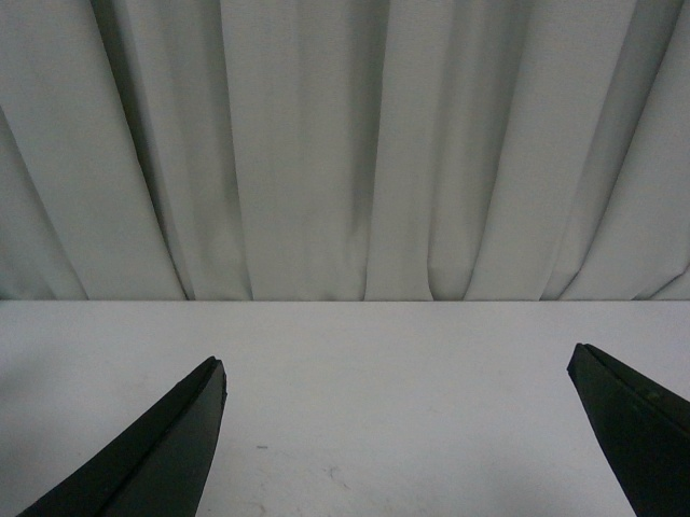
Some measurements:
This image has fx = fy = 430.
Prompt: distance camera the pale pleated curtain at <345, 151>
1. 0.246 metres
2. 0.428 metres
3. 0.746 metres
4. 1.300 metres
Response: 2

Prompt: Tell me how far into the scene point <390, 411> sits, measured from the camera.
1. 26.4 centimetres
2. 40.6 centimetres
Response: 2

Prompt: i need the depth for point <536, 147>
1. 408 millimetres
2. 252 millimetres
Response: 1

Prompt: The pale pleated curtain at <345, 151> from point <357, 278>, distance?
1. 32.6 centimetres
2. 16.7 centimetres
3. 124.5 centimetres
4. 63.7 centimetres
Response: 2

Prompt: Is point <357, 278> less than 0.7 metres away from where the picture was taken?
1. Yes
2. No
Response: 1

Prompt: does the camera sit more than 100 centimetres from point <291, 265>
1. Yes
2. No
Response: 2

